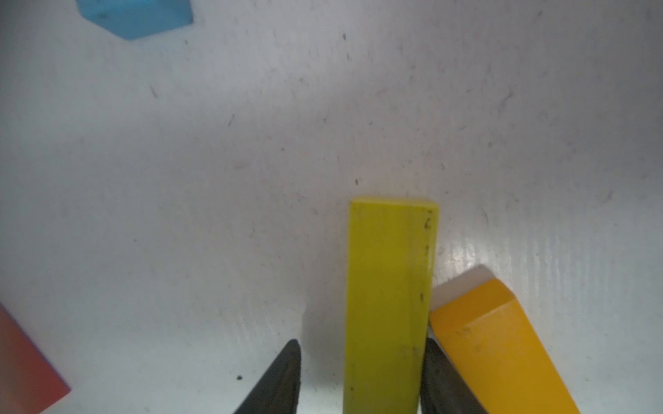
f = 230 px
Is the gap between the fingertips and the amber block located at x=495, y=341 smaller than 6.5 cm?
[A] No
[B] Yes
[B] Yes

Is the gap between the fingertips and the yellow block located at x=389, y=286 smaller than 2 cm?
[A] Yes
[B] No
[B] No

